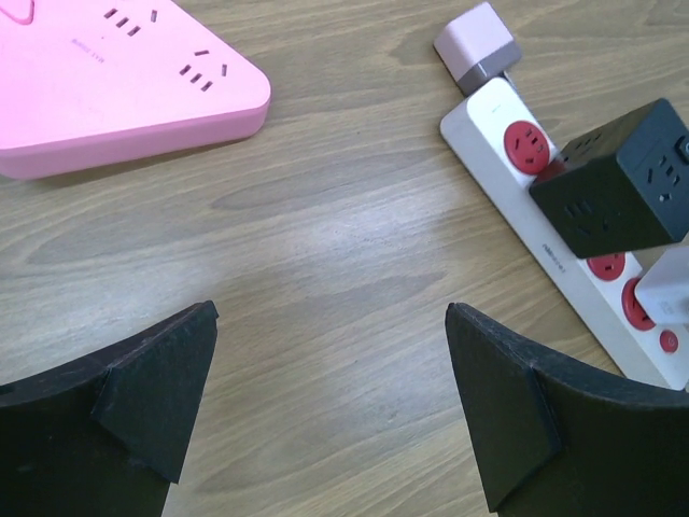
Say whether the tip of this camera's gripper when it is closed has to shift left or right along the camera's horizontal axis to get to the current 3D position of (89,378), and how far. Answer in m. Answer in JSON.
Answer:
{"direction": "left", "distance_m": 0.045}

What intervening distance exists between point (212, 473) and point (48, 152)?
0.589ft

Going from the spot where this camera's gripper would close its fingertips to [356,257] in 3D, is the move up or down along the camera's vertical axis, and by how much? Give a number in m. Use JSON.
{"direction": "up", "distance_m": 0.020}

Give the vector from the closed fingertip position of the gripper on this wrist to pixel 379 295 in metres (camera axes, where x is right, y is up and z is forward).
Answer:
(0.026, -0.003, 0.115)

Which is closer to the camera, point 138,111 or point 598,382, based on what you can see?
point 598,382

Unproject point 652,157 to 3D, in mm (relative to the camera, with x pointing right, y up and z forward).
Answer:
(154, 54, 210)

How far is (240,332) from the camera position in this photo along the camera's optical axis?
0.785 feet

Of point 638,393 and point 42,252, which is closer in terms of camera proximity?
point 638,393

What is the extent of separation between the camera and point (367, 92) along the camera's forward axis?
274 mm

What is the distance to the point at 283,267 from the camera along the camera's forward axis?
24.9cm

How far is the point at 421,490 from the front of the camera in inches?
10.34

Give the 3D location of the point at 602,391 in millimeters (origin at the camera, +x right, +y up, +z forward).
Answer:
(42, -21, 70)

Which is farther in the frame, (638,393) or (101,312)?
(101,312)

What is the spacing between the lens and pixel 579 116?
0.32m

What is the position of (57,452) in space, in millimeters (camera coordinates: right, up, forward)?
(-49, -32, 70)

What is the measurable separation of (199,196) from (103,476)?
17.9cm

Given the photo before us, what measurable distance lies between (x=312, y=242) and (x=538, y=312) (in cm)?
16.9

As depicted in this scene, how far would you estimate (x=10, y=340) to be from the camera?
0.681ft

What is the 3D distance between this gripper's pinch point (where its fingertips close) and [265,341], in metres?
0.11

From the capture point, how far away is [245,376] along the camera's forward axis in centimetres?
23.8

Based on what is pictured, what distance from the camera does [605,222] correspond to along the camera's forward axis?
0.23 metres

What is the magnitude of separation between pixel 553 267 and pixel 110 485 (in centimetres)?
28.2

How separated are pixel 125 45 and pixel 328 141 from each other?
4.63 inches

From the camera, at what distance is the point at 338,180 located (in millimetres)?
263

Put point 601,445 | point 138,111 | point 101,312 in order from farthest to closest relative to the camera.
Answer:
point 101,312 > point 138,111 > point 601,445

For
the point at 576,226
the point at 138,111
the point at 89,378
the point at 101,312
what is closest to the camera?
the point at 89,378

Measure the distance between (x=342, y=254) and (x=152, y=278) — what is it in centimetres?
10.9
